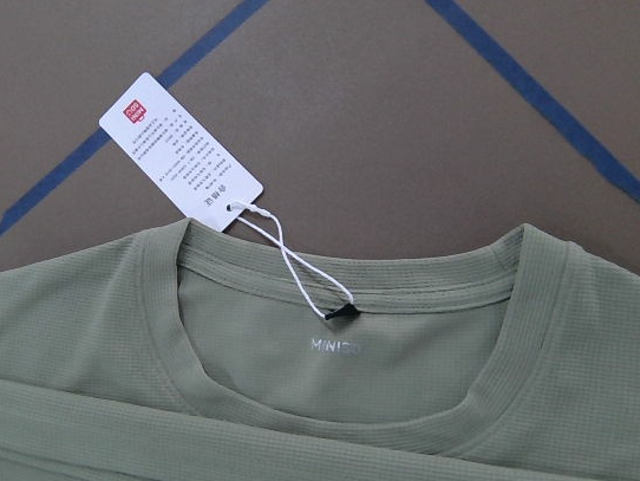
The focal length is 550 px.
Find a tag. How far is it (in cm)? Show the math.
Location: (163, 140)
Edges: (153, 181), (204, 129)
Apparent size = sqrt((204 - 153)^2 + (181 - 129)^2) = 73 px
Actual size ≈ 3.9 cm
Distance = focal length * actual size / apparent size = 550 * 3.9 / 73 = 29.4 cm
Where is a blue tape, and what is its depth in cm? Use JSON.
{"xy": [523, 82], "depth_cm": 26.5}
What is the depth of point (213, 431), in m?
0.272
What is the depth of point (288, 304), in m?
0.274
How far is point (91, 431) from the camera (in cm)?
28.4
